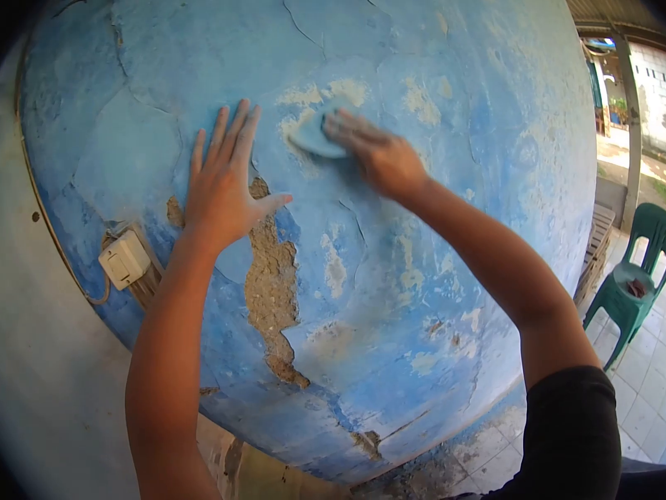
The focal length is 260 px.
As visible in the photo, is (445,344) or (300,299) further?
(445,344)

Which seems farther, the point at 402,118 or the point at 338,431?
the point at 338,431

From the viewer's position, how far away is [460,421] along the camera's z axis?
0.99 m

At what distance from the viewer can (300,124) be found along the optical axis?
31.5cm

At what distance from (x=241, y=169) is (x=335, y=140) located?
13.1 centimetres

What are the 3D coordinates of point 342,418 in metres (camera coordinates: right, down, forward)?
(0.022, 0.460, 0.593)

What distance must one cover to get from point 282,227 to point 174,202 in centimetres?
16.2

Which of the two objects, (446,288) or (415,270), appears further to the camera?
(446,288)

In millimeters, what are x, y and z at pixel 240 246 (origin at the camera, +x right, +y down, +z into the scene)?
(-133, -6, 351)

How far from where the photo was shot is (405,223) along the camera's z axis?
1.392 ft

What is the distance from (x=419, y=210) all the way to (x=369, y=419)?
0.65m

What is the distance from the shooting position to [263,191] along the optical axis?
0.34 m

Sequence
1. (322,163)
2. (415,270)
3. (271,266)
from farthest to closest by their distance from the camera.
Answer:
(415,270), (271,266), (322,163)

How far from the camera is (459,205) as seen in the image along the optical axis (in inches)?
11.27

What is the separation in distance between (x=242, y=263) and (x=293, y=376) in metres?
0.27

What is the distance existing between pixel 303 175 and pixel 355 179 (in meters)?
0.08

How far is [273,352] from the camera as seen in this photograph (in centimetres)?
43.7

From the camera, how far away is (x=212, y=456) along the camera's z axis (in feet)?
1.28

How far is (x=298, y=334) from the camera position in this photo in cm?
43.7

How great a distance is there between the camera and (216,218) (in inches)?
10.14

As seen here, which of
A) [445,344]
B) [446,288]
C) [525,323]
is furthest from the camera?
[445,344]

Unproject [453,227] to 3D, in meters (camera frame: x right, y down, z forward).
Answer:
(0.150, -0.029, 0.292)

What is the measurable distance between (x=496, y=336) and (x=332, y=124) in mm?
803
